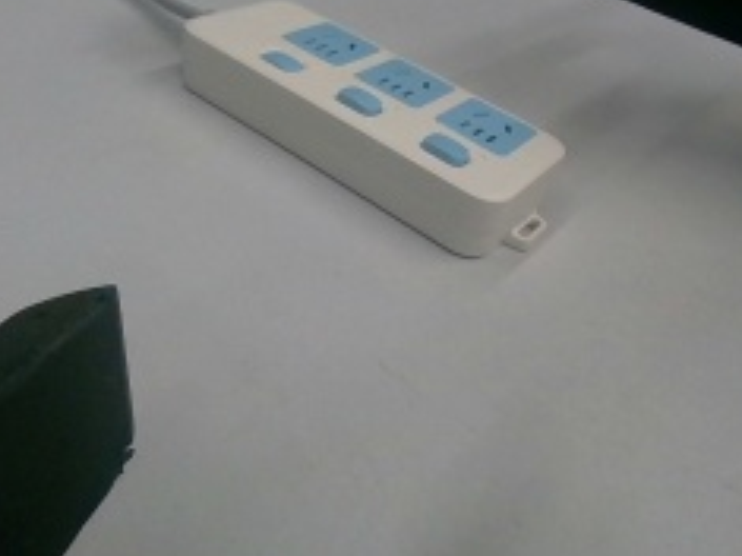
Operator: camera to the white power strip at (443, 159) distance pls
A rough figure will do. Spell it out.
Robot: Twenty-six centimetres.
Operator: Longest visible extent of the white power strip at (443, 159)? A rough figure will do. Spell it out.
Robot: Seventeen centimetres.
